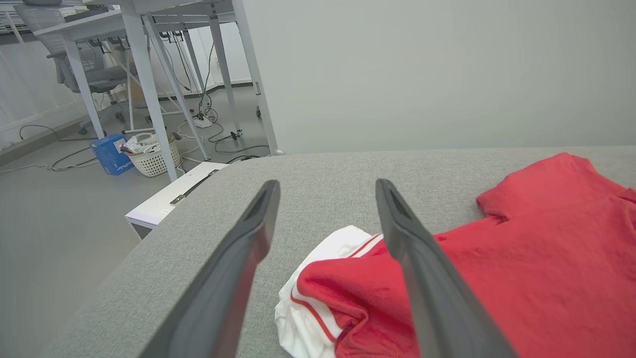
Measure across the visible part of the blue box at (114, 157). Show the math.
True size ≈ 21.0 cm
Opposite edges: (105, 137), (122, 172)
Size in the image = √((122 - 105)² + (172 - 137)²) = 39 px
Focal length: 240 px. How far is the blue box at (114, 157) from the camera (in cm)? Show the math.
Distance from the camera = focal length × true size / size in the image = 240 × 21.0 / 39 = 129.2 cm
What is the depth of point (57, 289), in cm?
74.4
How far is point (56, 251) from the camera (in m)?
0.897
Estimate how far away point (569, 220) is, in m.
0.200
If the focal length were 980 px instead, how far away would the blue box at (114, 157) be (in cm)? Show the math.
Distance from the camera = focal length × true size / size in the image = 980 × 21.0 / 39 = 527.7 cm
